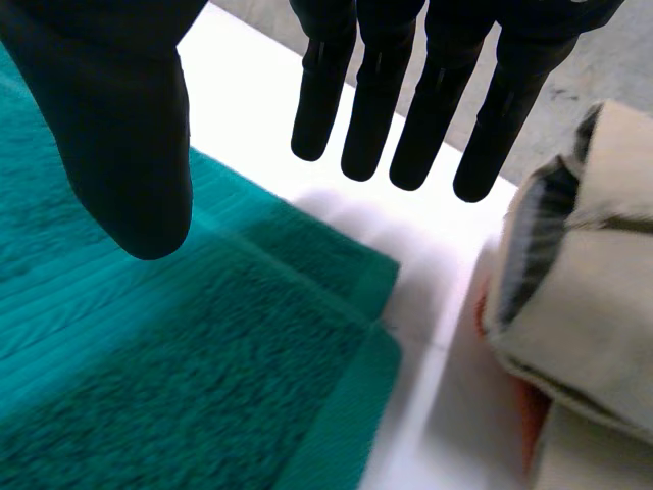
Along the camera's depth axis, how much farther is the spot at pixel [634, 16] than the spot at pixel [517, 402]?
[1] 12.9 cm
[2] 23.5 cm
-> [2]
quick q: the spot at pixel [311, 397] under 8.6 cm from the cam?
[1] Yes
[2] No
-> [2]
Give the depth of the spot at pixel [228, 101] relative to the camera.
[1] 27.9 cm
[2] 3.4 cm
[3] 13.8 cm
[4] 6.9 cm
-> [1]
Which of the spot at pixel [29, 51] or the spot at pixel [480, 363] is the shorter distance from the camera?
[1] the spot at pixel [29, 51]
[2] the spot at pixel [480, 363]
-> [1]
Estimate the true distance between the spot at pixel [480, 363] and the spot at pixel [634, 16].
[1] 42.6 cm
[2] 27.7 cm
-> [1]
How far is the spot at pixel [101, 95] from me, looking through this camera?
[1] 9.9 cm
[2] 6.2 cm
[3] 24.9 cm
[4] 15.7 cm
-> [2]
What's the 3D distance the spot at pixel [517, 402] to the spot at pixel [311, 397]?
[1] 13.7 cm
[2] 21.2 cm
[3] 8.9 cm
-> [3]
